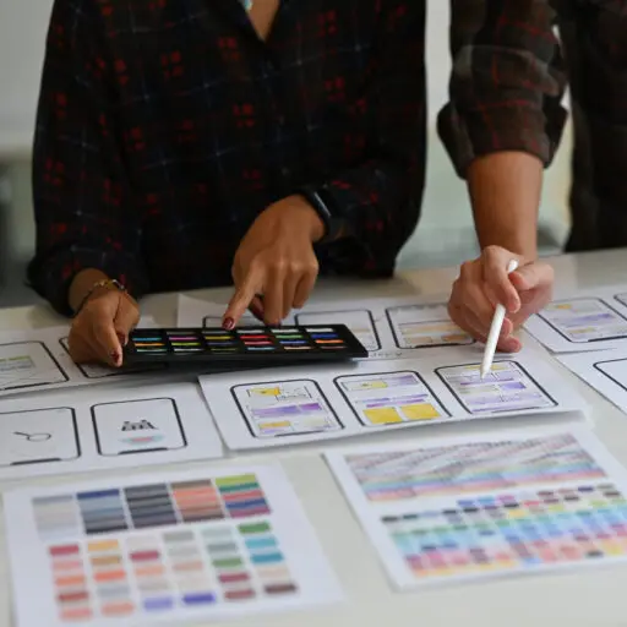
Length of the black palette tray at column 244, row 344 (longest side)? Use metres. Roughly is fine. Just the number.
0.2
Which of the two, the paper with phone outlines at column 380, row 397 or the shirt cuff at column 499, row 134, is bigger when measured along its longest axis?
paper with phone outlines
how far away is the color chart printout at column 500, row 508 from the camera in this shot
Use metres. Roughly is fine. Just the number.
1.4
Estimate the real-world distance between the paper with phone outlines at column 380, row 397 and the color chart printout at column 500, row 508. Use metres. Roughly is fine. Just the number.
0.2
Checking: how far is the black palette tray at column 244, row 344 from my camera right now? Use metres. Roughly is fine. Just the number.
1.7
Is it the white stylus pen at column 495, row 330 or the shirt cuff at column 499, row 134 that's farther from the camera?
shirt cuff
